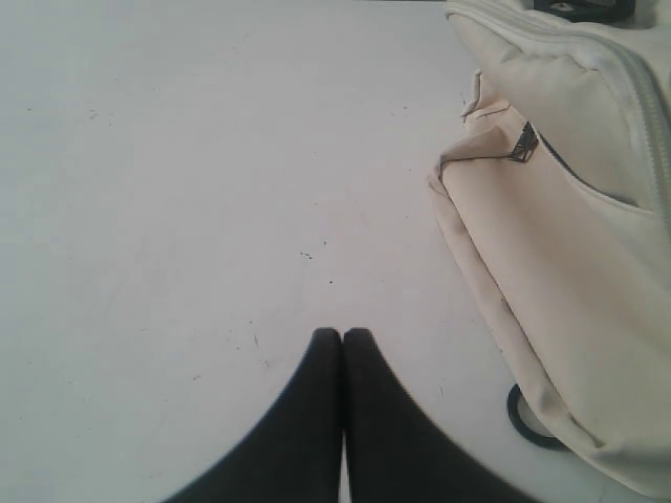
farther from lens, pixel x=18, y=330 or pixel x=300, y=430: pixel x=18, y=330
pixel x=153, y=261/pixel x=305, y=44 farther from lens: pixel x=305, y=44
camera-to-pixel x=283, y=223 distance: 0.345 m
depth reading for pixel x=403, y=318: 0.286 m
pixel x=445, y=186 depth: 0.346 m
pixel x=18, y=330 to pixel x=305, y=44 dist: 0.406 m
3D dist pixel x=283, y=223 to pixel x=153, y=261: 0.085 m
